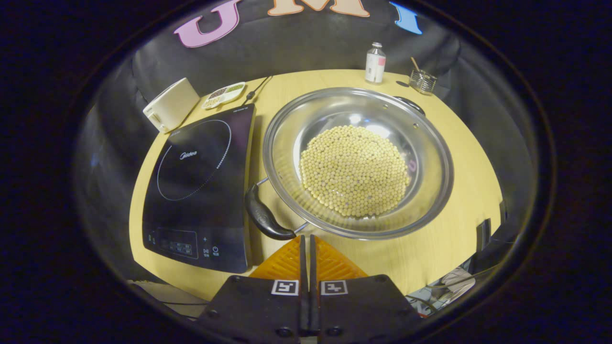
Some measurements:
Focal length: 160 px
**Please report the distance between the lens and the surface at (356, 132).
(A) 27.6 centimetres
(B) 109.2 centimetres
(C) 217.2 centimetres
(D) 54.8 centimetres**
(A)

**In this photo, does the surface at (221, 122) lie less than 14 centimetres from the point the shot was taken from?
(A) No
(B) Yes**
(A)

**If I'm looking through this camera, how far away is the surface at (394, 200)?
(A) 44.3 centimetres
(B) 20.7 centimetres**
(B)

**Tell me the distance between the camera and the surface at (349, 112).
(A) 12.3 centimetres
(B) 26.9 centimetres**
(B)

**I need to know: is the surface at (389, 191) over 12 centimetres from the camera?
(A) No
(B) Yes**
(B)

